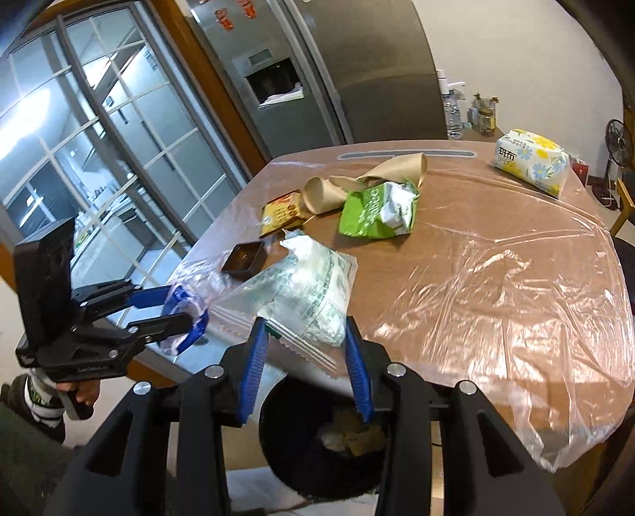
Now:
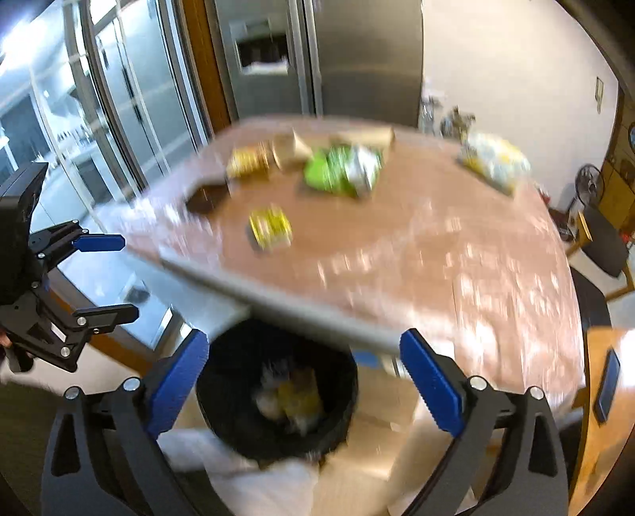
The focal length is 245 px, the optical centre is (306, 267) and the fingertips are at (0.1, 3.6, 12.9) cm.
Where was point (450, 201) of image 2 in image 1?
[493, 220]
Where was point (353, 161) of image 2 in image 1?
[387, 201]
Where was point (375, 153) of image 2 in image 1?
[408, 185]
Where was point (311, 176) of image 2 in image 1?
[346, 224]
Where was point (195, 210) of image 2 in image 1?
[234, 275]
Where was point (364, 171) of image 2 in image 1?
[400, 211]
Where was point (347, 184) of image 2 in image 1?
[384, 226]
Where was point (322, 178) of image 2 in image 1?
[358, 224]
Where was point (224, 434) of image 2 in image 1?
[284, 472]
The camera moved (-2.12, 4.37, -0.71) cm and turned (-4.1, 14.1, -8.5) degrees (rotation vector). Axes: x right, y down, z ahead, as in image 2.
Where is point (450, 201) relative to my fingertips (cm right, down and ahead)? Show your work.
In image 1: (493, 220)
Lens distortion: too large to triangulate
Depth by eye: about 27.1 cm
Right of the camera: about 18.9 cm
Down from the camera: about -8.7 cm
From the fingertips = (right, down, depth) - fingertips = (18.9, -8.7, 27.1) - (0.1, 3.6, 12.9) = (18.8, -12.3, 14.2) cm
Between the fingers? no
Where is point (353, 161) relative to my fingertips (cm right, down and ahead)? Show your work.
In image 1: (387, 201)
Lens distortion: too large to triangulate
Depth by eye: about 28.4 cm
Right of the camera: about 6.0 cm
Down from the camera: about -13.4 cm
From the fingertips = (right, down, depth) - fingertips = (6.0, -13.4, 28.4) - (0.1, 3.6, 12.9) = (5.9, -17.0, 15.5) cm
Between the fingers? no
